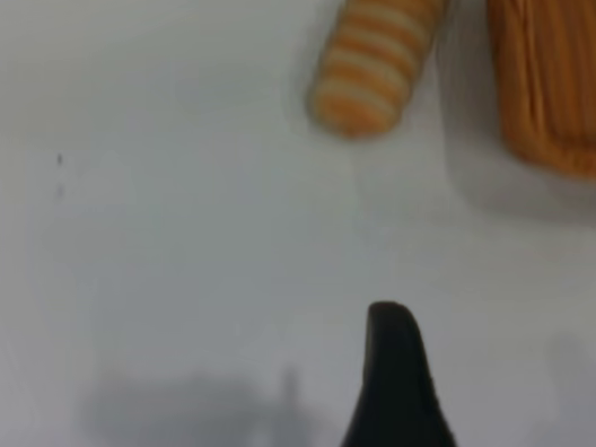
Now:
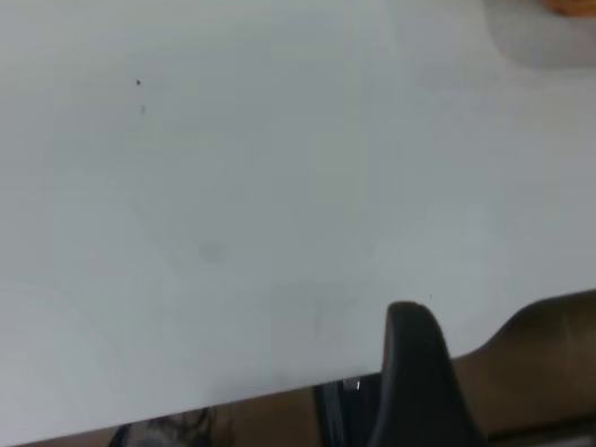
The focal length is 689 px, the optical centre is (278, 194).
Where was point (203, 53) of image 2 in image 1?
[141, 137]
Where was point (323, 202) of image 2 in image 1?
[249, 325]
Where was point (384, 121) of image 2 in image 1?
[327, 244]
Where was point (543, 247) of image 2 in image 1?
[476, 409]
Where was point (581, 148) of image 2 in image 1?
[526, 305]
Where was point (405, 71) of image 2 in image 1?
[356, 193]
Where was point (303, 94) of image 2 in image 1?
[244, 200]
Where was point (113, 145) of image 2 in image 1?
[19, 225]
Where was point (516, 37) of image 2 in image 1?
[473, 176]
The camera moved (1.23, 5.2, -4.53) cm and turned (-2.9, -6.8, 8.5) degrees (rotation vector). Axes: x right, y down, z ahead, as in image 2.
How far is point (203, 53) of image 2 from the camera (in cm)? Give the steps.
In image 1: (141, 137)
Lens distortion: small
Corrected for the turn = (141, 137) rotated by (2.9, 6.8, -8.5) degrees = (214, 118)
Disparity in y = 118 − 53 = 65 px
Pixels from centre = 118 − 194 = -76 px
Depth = (focal length × move down − pixels from centre × move ahead) ÷ disparity = (689 × 5.2 − (-76) × (-4.53)) ÷ 65 = (3582.8 − 344.28) ÷ 65 = 3238.52 ÷ 65 = 49.8 cm
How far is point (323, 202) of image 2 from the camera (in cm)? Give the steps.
In image 1: (249, 325)
Lens distortion: small
Corrected for the turn = (249, 325) rotated by (2.9, 6.8, -8.5) degrees = (348, 286)
Disparity in y = 286 − 202 = 84 px
Pixels from centre = 286 − 194 = 92 px
Depth = (focal length × move down − pixels from centre × move ahead) ÷ disparity = (689 × 5.2 − 92 × (-4.53)) ÷ 84 = (3582.8 − (-416.76)) ÷ 84 = 3999.56 ÷ 84 = 47.6 cm
